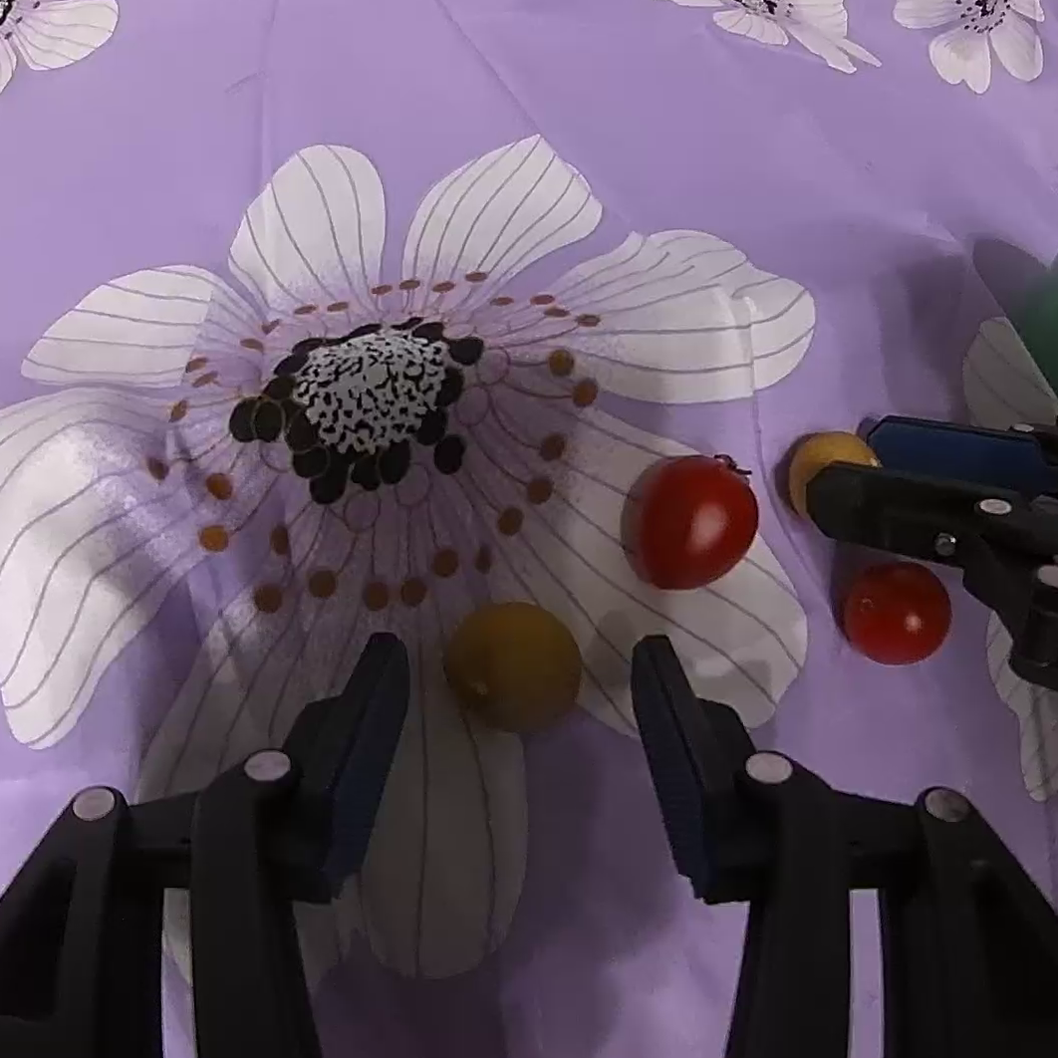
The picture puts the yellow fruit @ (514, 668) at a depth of 0.108 meters.
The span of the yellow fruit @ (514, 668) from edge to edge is 0.025 meters.
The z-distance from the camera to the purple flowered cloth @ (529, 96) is 0.224 meters.
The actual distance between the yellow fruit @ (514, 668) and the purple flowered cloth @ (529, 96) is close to 0.235 meters.
